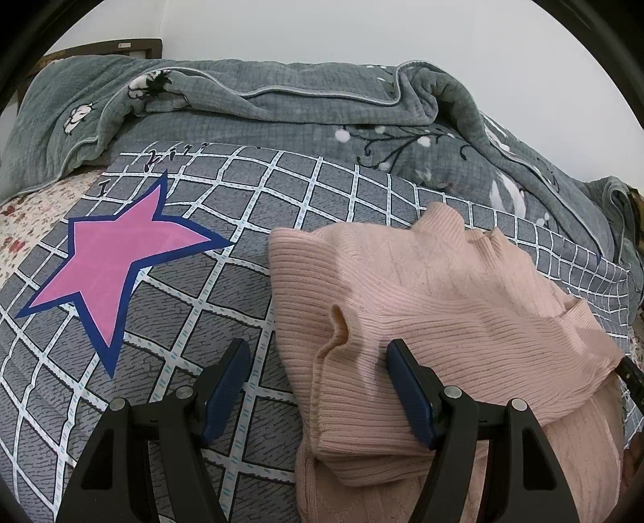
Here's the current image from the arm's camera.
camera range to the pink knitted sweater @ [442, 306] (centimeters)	14
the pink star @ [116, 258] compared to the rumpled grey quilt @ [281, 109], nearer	pink star
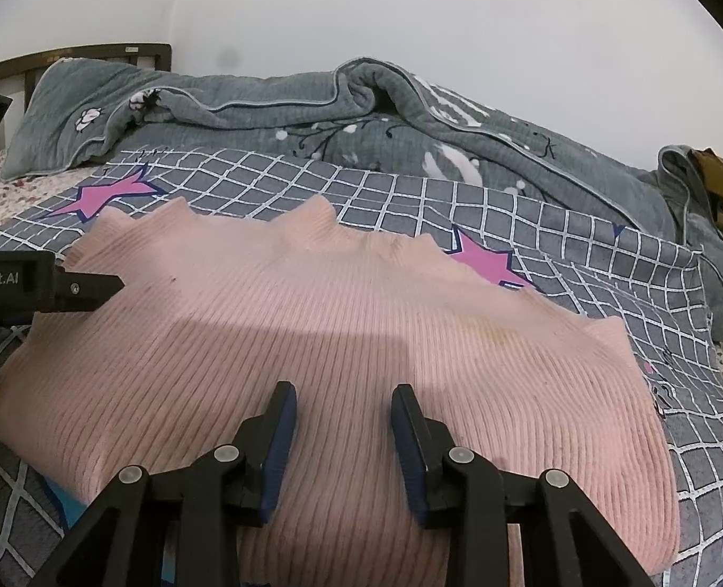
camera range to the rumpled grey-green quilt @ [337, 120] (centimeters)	47
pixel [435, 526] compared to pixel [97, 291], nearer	pixel [435, 526]
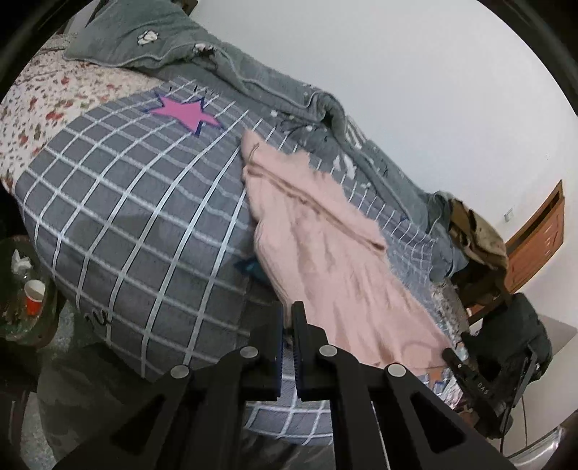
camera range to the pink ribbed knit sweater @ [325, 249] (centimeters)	32
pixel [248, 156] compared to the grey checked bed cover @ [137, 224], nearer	grey checked bed cover @ [137, 224]
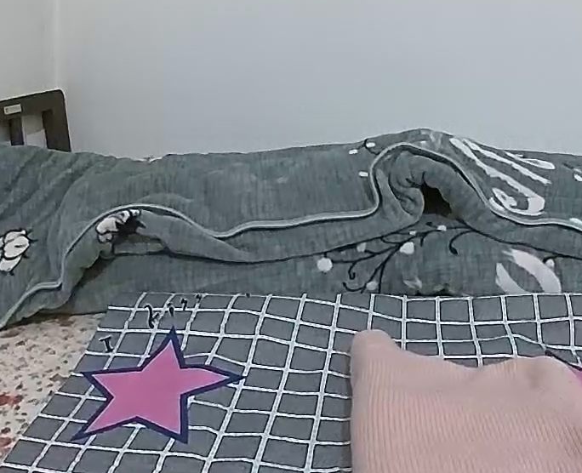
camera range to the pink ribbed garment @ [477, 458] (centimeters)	32
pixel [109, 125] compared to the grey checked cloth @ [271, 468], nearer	grey checked cloth @ [271, 468]
